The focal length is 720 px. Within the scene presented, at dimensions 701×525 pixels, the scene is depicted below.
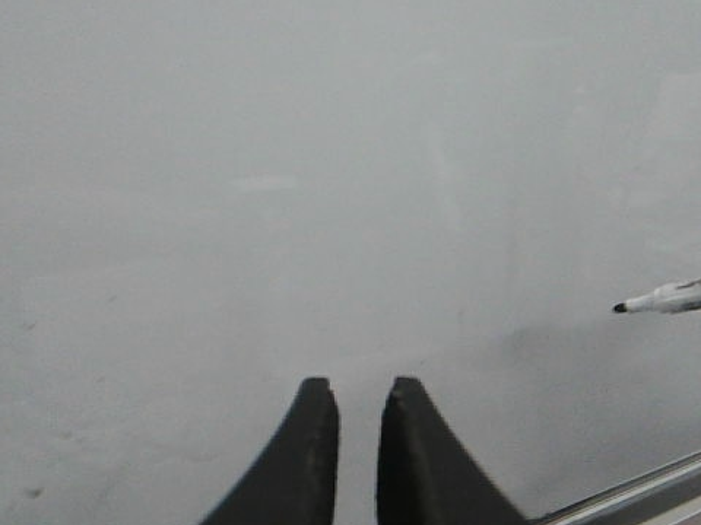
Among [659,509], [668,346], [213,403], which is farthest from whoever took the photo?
[659,509]

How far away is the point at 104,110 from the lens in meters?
0.27

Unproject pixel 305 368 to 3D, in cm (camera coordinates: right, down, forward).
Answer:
(-2.2, 5.1, 35.4)

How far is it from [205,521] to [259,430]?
0.28 meters

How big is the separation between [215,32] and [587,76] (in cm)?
21.1

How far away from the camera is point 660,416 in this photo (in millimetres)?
526

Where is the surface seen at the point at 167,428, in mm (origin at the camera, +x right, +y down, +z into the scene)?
(-81, 73, 328)

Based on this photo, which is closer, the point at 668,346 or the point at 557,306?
the point at 557,306

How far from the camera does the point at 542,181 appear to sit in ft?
1.29

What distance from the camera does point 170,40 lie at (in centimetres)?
27.8

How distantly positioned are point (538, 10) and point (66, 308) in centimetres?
26.2

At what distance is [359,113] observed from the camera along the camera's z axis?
326mm

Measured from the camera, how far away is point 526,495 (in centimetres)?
47.4

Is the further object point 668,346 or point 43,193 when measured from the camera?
point 668,346

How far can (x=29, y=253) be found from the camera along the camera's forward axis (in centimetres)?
27.8

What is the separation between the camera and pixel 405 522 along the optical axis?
0.274ft

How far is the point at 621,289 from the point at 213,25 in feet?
1.00

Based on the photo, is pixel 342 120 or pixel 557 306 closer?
pixel 342 120

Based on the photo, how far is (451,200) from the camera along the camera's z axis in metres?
0.37

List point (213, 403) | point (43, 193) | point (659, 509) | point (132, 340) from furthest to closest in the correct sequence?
point (659, 509) > point (213, 403) > point (132, 340) > point (43, 193)

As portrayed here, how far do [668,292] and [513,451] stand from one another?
16.0cm

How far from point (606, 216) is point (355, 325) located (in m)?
0.17

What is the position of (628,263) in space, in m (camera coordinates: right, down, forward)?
(0.175, 0.000, 0.452)
